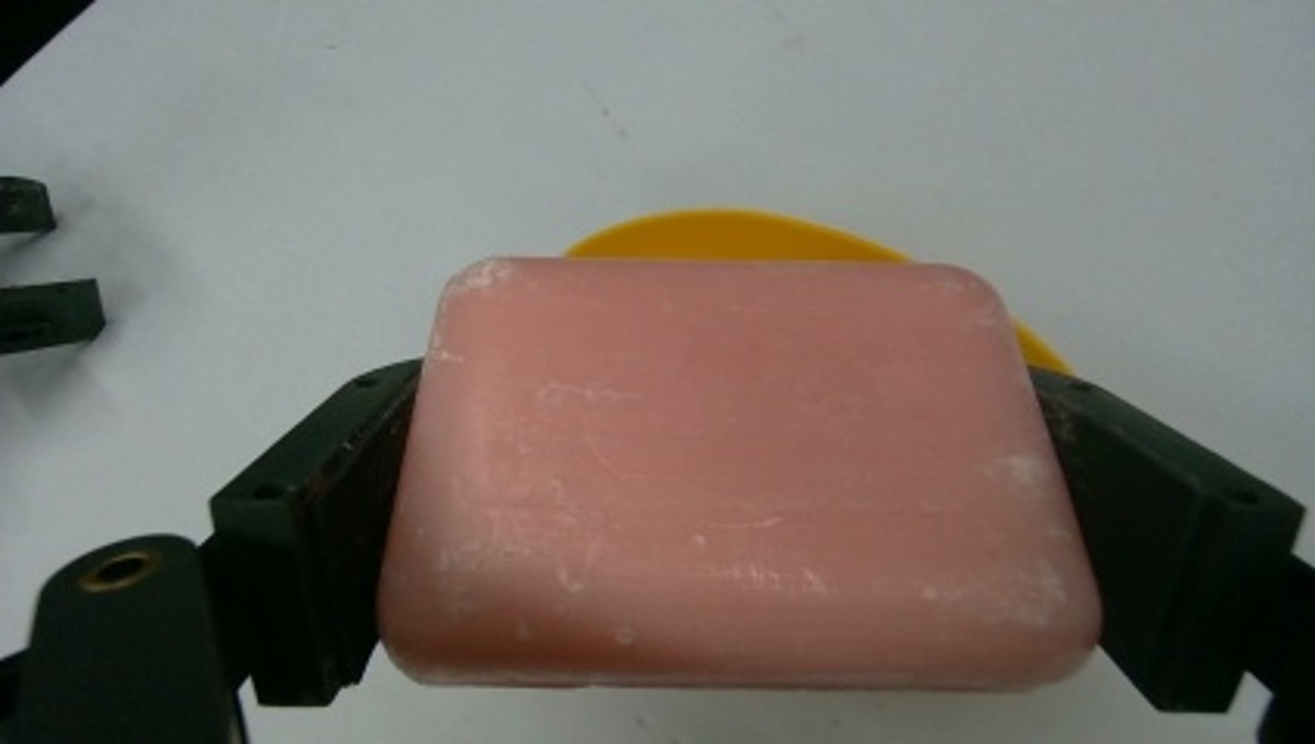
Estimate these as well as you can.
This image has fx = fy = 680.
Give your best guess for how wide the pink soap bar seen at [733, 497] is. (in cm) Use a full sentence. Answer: In reality, the pink soap bar seen at [733, 497] is 4.9 centimeters wide.
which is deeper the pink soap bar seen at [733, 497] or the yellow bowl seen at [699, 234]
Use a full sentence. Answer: Between the pink soap bar seen at [733, 497] and the yellow bowl seen at [699, 234], the more distant from the lens is the yellow bowl.
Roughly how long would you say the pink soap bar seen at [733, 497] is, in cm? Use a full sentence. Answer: The estimated length of the pink soap bar seen at [733, 497] is 7.3 centimeters.
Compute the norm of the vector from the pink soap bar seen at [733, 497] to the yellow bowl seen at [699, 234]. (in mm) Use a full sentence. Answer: The straight-line distance between the pink soap bar seen at [733, 497] and the yellow bowl seen at [699, 234] is 98 millimeters.
